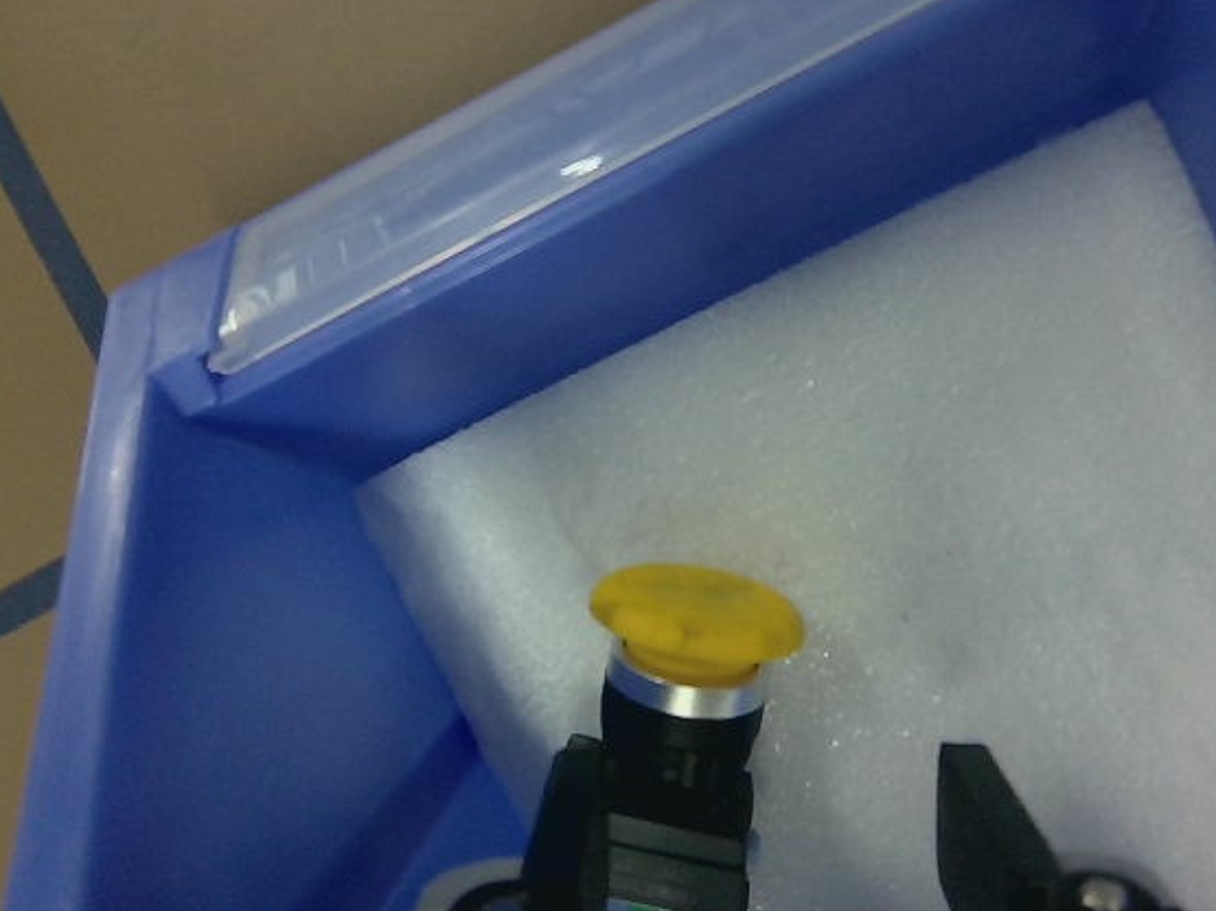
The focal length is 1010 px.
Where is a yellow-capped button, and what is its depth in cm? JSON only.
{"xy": [700, 627], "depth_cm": 17.5}
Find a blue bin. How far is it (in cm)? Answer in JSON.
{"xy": [257, 747], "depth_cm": 16.4}
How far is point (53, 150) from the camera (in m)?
0.227
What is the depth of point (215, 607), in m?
0.168
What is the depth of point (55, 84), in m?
0.225
